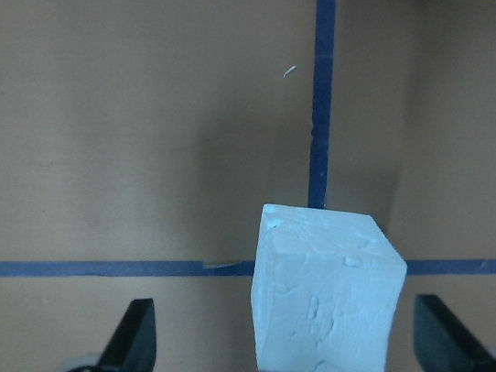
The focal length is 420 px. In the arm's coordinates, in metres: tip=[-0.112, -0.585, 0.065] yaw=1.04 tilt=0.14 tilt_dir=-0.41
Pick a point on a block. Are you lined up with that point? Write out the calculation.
Block: at (328, 279)
Going straight down, the gripper lands at: (277, 282)
Error right in the image: about 0.022 m
Error up in the image: about 0.000 m
Image right, in the arm's axes = (cos(yaw), sin(yaw)) = (cos(1.04), sin(1.04)) = (0.506, 0.862)
Image up, in the arm's axes = (-sin(yaw), cos(yaw)) = (-0.862, 0.506)
Move = error right * image right + error up * image up = 0.022 * (0.506, 0.862) + 0.000 * (-0.862, 0.506) = (0.011, 0.019) m
Goal = tip + move = (-0.112, -0.585) + (0.011, 0.019) = (-0.101, -0.566) m
Distance to move = sqrt(0.011^2 + 0.019^2) = 0.022 m
Lined up (within 0.02 m)? 0.022 >= 0.02, so no
